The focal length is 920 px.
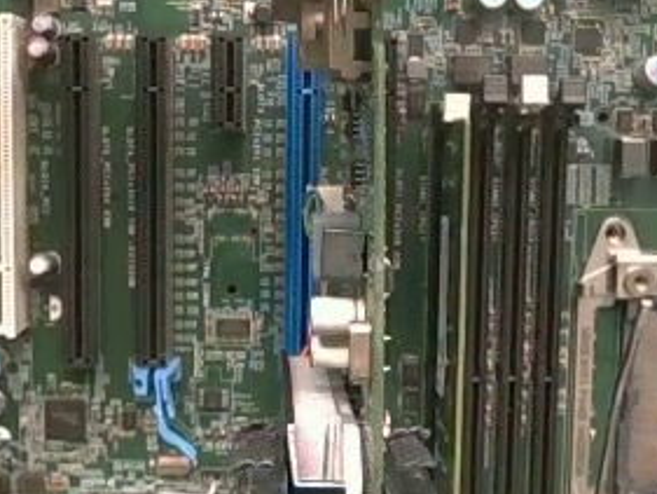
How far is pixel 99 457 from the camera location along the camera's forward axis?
262 millimetres

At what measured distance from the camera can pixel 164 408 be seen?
248 mm

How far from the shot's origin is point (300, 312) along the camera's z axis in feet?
0.837

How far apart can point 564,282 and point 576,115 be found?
0.048 m

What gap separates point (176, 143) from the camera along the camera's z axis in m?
0.252

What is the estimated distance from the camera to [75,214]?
0.245m

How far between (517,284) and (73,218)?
123 millimetres

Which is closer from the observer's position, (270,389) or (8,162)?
(8,162)

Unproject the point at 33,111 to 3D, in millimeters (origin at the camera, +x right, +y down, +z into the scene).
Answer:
(-81, -37, 247)

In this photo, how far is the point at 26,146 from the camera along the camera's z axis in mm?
249

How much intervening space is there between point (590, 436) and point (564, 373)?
20mm

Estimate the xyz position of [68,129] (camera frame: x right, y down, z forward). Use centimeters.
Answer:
(-7.0, -3.1, 24.2)

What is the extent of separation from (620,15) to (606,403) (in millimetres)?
109

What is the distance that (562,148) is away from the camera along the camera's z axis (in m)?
0.252

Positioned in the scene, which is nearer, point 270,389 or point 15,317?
point 15,317

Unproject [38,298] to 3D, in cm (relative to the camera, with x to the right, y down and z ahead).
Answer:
(-8.1, 1.4, 25.4)

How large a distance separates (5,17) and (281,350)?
11.6 centimetres

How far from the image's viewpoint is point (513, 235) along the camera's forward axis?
25.8 cm

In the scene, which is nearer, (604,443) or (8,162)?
(8,162)

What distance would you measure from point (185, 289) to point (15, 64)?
0.076m

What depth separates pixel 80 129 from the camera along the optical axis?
24.2 cm
